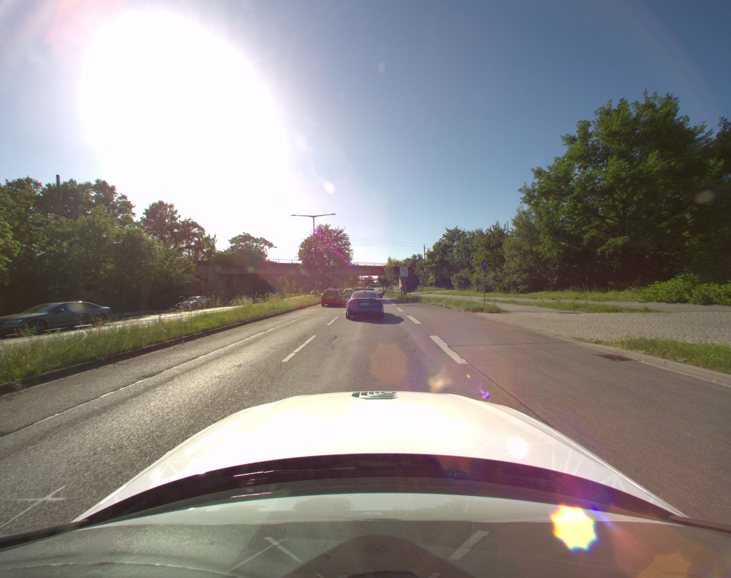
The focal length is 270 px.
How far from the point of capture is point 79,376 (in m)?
5.10

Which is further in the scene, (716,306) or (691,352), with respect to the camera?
(716,306)

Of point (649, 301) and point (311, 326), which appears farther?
point (649, 301)

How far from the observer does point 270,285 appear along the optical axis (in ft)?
236

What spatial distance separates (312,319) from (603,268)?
20636 mm

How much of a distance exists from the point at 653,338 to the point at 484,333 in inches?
149

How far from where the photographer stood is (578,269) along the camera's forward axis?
19691 mm

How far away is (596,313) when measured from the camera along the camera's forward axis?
11459mm

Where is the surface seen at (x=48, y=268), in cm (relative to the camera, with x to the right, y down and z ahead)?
(-2757, -161, 2337)

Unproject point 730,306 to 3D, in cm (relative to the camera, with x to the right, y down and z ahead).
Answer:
(1364, 72, 1037)

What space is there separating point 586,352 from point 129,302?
3718cm

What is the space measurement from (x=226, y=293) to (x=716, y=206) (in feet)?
169

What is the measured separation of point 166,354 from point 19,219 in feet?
103

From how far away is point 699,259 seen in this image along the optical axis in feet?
46.8

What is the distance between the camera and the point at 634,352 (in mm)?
5594

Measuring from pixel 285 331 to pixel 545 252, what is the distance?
18954mm

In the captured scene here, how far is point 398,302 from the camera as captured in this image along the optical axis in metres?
27.9

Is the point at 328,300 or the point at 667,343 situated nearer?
the point at 667,343

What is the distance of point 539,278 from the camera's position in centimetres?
2245

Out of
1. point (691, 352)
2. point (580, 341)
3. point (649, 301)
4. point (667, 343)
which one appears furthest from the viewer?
point (649, 301)

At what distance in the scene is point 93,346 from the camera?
6140mm

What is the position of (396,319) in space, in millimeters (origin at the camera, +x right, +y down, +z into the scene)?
(1255, 1528, 13270)

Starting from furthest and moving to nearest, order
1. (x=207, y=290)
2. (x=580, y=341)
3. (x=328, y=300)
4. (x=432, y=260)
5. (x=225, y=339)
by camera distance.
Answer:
(x=432, y=260)
(x=207, y=290)
(x=328, y=300)
(x=225, y=339)
(x=580, y=341)
